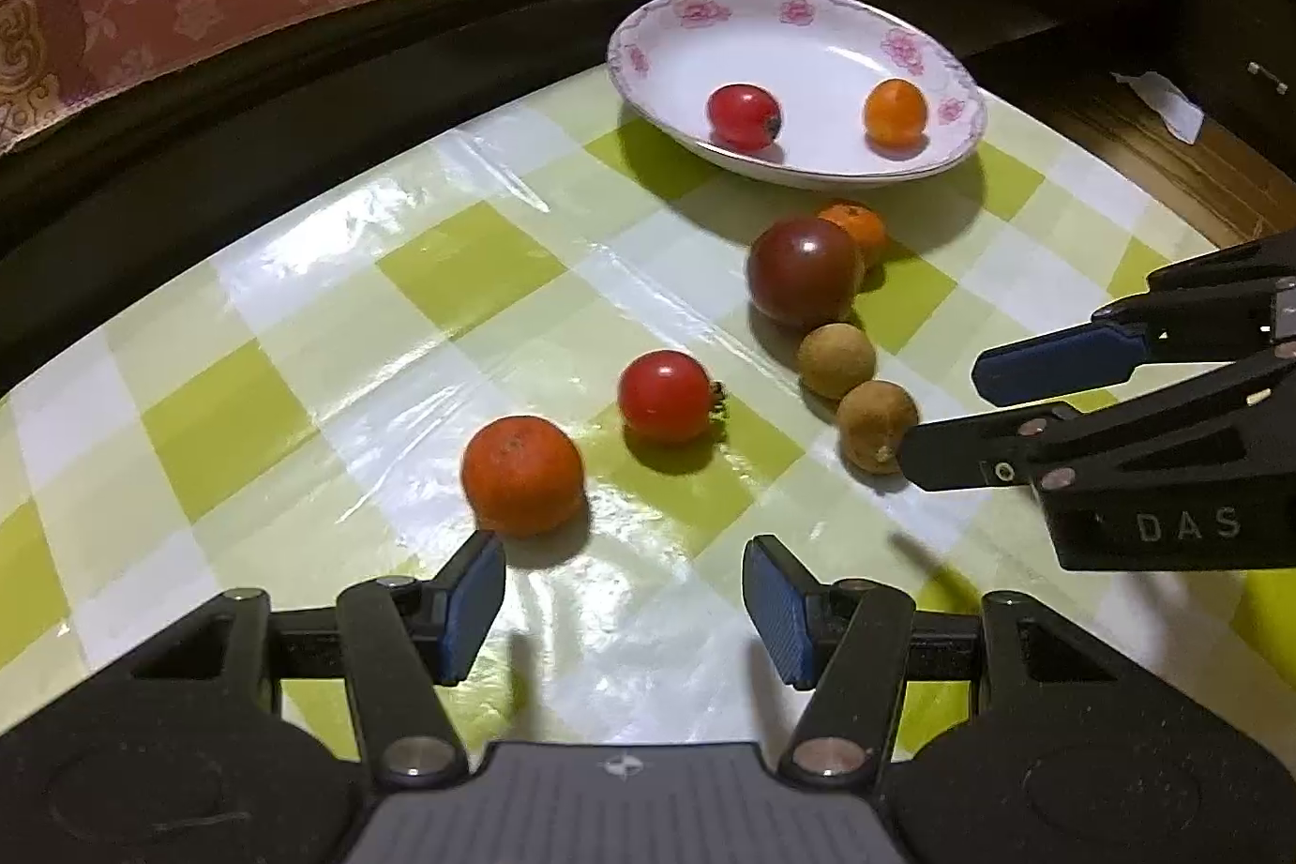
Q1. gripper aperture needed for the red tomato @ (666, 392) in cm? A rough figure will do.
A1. 3

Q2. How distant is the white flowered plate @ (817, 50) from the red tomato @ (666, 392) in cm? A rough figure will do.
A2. 26

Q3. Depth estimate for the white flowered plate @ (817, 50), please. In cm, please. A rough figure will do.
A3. 35

